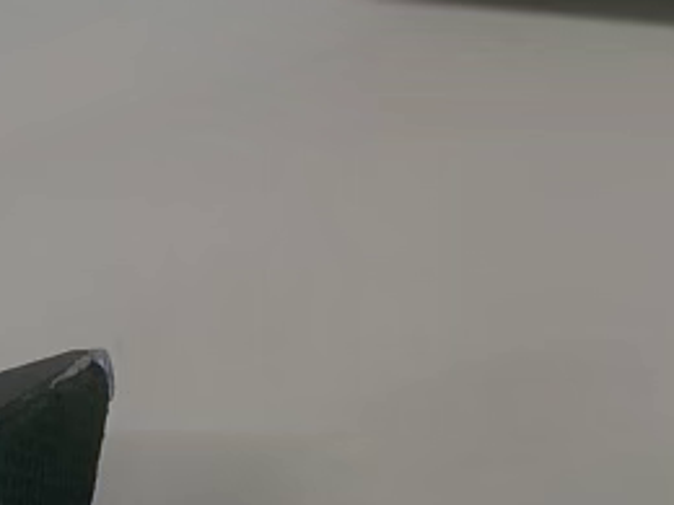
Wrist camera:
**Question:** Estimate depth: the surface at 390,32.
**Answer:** 18.0 centimetres.

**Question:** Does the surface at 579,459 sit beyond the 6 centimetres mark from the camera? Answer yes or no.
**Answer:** Yes.

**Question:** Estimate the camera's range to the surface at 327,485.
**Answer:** 11.4 centimetres.

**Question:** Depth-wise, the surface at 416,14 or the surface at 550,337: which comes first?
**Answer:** The surface at 550,337.

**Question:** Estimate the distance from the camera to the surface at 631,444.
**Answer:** 11.5 centimetres.

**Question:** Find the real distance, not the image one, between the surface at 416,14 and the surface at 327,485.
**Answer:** 9.9 centimetres.

